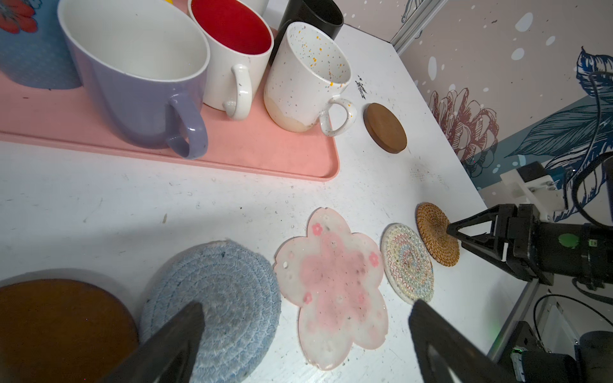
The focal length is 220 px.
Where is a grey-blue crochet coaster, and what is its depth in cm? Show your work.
Pixel: (220, 274)
Edges: (166, 272), (267, 350)
Size in pixels = sqrt((267 - 166)^2 + (350 - 272)^2) = 128 px
Real size: about 10.4 cm
Distance from the camera = focal length * real size / size in pixels = 220 * 10.4 / 128 = 17.9 cm
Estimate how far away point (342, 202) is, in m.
0.31
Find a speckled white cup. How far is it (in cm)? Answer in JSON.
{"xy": [309, 76], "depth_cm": 22.6}
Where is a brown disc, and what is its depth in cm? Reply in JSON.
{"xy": [433, 221], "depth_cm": 38.9}
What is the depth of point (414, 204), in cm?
39.1
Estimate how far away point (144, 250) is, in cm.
17.5
